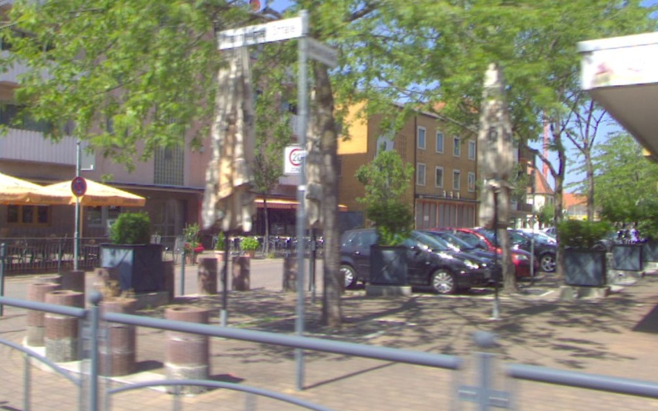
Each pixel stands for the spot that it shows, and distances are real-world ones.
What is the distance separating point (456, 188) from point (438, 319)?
51164 mm

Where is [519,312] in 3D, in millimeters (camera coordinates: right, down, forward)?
(2861, 1562, 10678)

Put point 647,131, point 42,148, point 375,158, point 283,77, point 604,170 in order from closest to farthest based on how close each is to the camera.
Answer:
point 647,131 → point 283,77 → point 42,148 → point 375,158 → point 604,170

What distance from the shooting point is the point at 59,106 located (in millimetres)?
9040

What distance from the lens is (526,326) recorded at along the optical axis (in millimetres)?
9141

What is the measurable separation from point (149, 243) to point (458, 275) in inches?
308

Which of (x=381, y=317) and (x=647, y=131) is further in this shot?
(x=647, y=131)

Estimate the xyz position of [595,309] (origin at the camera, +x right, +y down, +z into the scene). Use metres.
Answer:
(4.21, 1.59, 11.33)

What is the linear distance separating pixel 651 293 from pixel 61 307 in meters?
12.2

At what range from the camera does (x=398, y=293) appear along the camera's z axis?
40.3 feet

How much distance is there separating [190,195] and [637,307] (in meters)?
25.0

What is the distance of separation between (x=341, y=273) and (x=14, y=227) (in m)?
20.9

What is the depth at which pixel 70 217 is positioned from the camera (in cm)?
2783

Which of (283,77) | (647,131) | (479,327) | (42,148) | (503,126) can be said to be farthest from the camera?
(42,148)

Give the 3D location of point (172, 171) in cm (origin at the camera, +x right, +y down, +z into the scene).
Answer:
(-775, -162, 3306)

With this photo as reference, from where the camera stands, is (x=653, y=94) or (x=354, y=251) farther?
(x=354, y=251)

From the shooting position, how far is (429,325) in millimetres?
9126

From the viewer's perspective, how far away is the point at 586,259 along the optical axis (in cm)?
1344

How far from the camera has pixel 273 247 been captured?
29808 millimetres

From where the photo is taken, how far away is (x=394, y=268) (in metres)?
12.4

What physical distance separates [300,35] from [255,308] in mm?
5900

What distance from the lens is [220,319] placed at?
9175 millimetres

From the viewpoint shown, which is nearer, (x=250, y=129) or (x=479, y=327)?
(x=250, y=129)
